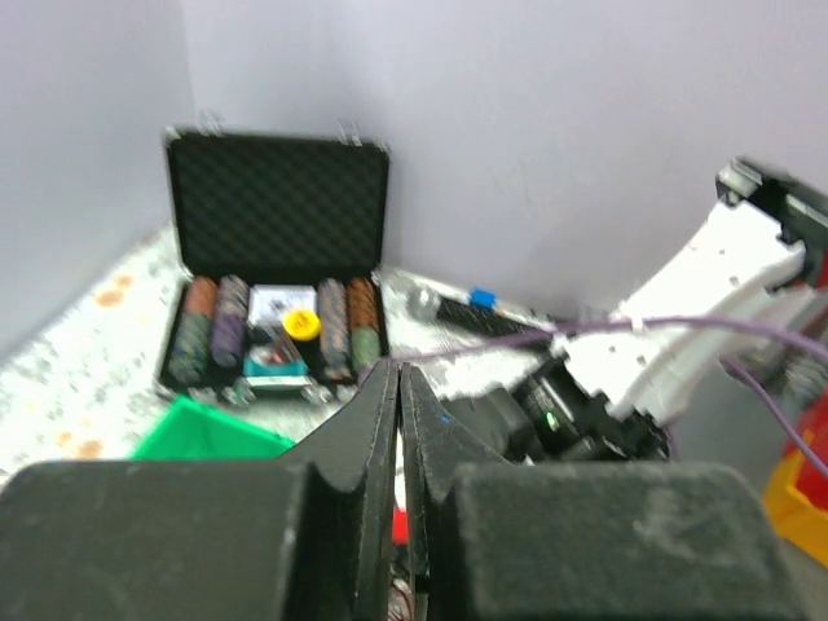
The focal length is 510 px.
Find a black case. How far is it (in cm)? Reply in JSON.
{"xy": [274, 210], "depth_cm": 72.5}
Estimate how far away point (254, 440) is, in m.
0.55
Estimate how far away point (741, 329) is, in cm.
38.1
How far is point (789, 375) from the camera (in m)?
0.82
